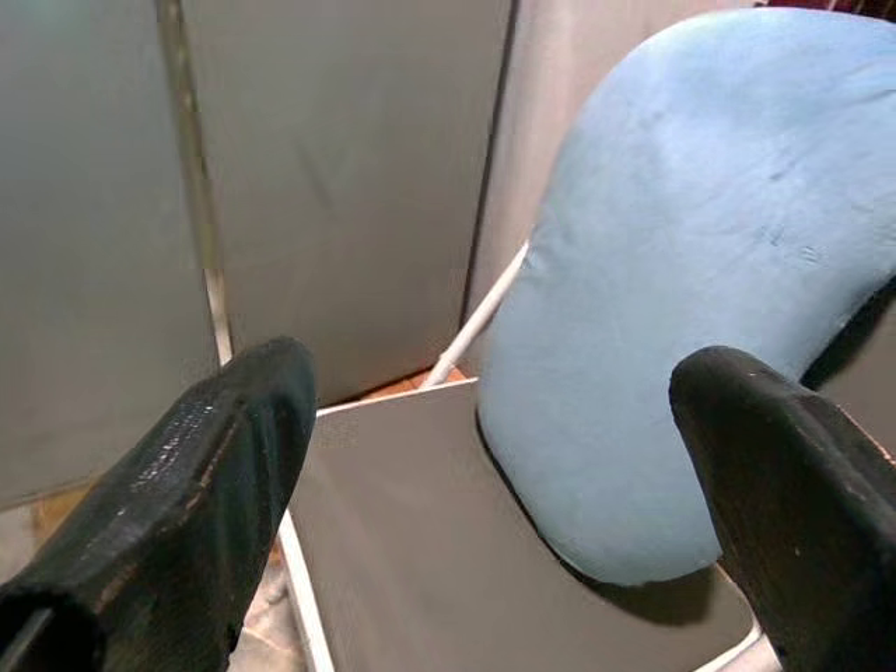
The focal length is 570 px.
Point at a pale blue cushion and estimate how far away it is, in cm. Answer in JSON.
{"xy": [720, 210], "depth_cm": 40.7}
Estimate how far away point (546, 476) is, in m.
0.502
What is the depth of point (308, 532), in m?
0.504
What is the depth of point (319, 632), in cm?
43.8
